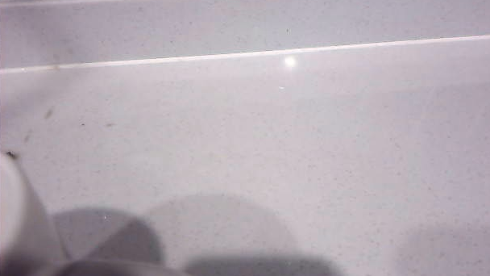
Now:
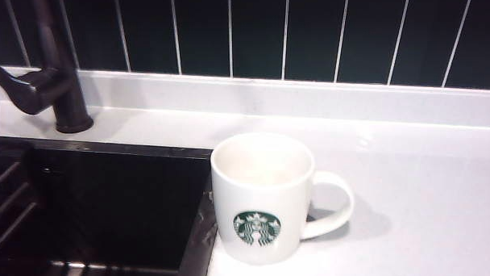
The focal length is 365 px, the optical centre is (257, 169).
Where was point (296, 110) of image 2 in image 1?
[150, 44]
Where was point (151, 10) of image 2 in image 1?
out of view
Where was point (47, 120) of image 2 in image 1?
out of view
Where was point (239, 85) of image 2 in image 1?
[23, 6]
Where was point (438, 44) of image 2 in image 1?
out of view
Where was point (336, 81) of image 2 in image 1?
out of view
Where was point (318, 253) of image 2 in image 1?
out of view
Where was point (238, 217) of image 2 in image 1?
out of view
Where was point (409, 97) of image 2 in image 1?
out of view
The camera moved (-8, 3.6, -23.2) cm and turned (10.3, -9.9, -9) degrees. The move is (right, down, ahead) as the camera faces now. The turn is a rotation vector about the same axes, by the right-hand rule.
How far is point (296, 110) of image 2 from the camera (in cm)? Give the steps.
Same point in image 1: (150, 44)
Lens distortion: small
Without the rotation = (150, 44) rotated by (-10.3, 9.9, 9) degrees = (233, 107)
Parallax in x = 233 - 296 = -63 px
Pixels from centre = 233 - 257 = -24 px
Depth = (focal length * move right - pixels from centre * move ahead) / parallax = (365 * (-8) - (-24) * (-23.2)) / (-63) = (-2920 - 556.8) / (-63) = -3476.8 / (-63) = 55.2 cm
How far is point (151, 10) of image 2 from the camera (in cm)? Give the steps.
Same point in image 1: out of view, so can't triangulate
Depth: about 51.2 cm
